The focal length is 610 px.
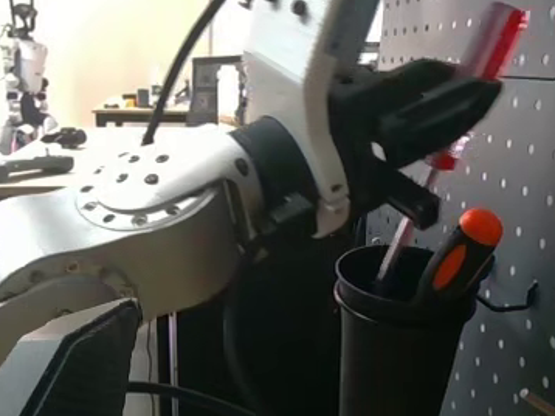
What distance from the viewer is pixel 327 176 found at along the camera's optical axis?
242 mm

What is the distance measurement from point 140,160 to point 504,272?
238 millimetres

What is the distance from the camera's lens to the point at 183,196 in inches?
8.78

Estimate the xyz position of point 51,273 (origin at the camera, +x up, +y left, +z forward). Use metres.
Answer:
(-0.022, 0.076, 0.207)

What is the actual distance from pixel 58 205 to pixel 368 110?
124mm

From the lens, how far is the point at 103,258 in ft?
0.688

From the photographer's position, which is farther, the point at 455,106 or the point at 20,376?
the point at 455,106

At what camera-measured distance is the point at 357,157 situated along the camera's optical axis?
0.252m

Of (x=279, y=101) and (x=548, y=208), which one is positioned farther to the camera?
(x=548, y=208)

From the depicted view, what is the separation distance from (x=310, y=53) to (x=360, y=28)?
0.024 metres

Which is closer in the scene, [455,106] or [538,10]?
[455,106]

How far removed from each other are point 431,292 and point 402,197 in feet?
0.255

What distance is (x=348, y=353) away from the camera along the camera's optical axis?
0.361 meters

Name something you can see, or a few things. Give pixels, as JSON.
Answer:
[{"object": "cup", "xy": [402, 353]}]

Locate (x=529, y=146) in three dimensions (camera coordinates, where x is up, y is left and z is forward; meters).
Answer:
(0.035, -0.145, 0.351)

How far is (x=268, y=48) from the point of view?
235 millimetres

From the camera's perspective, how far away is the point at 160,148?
0.246m

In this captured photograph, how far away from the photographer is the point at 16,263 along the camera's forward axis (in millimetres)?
204
